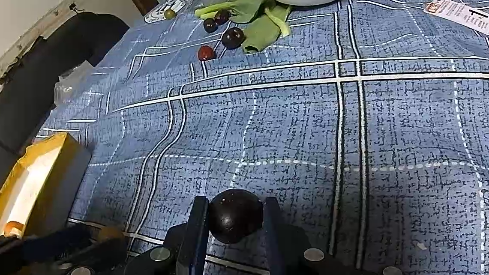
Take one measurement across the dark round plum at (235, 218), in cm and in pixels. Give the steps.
Actual size ≈ 2.6 cm
Edge pixels: (235, 188), (235, 243)
Apparent size = 243 - 188 = 55 px
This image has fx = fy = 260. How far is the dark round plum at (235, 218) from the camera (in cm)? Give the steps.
Distance from the camera = focal length · actual size / apparent size = 260 · 2.6 / 55 = 12.3 cm
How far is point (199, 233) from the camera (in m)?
0.093
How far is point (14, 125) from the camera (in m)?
0.821
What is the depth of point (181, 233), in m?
0.093
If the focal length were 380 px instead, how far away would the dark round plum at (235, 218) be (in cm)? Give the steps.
Distance from the camera = focal length · actual size / apparent size = 380 · 2.6 / 55 = 18.0 cm
